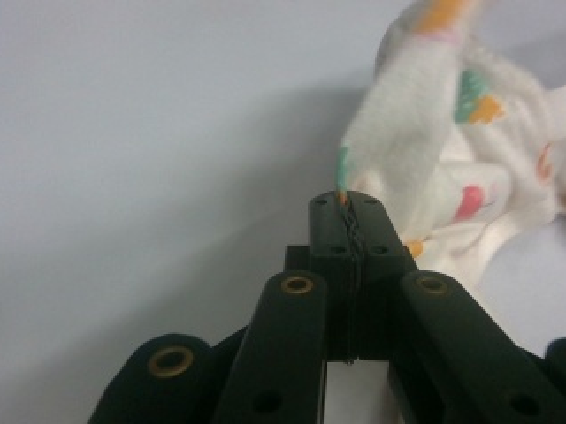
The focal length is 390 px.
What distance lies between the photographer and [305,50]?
0.208 m

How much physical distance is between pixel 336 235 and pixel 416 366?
3.2cm

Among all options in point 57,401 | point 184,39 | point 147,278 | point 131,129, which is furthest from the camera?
point 184,39

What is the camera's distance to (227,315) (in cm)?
13.2

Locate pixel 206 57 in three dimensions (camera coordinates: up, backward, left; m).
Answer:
(0.075, -0.187, 0.037)

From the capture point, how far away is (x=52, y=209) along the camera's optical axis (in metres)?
0.136

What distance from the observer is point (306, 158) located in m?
0.172

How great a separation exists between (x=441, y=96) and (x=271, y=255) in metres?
0.082

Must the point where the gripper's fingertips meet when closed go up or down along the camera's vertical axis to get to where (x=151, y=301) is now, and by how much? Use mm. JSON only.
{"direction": "down", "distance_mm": 22}

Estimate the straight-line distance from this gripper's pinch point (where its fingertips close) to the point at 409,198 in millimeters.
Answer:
27

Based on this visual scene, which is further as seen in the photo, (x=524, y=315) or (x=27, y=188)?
(x=524, y=315)

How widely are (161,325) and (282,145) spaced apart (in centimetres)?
9.0

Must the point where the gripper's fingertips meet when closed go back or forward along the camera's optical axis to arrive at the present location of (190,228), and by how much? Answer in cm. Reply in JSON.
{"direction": "forward", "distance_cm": 3.1}

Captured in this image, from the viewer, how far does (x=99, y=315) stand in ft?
0.405

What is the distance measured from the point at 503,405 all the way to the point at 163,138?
14.7 cm

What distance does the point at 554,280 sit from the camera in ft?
0.563

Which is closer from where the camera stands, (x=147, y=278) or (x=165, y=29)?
(x=147, y=278)

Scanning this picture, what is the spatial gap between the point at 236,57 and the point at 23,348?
149 mm

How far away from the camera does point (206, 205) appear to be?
0.149 meters

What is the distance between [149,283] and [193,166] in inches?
1.96

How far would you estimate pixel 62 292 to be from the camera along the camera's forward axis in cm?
12.4

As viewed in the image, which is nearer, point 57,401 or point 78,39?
point 57,401

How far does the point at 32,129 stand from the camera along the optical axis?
0.486ft

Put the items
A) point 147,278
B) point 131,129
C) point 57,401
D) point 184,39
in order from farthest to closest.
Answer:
point 184,39, point 131,129, point 147,278, point 57,401

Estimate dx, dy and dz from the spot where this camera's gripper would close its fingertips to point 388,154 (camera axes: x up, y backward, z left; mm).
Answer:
(26, -9, -17)

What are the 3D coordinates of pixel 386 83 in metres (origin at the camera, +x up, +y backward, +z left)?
(0.041, -0.121, -0.033)

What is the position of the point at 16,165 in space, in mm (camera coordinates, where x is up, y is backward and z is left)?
(17, -140, 94)
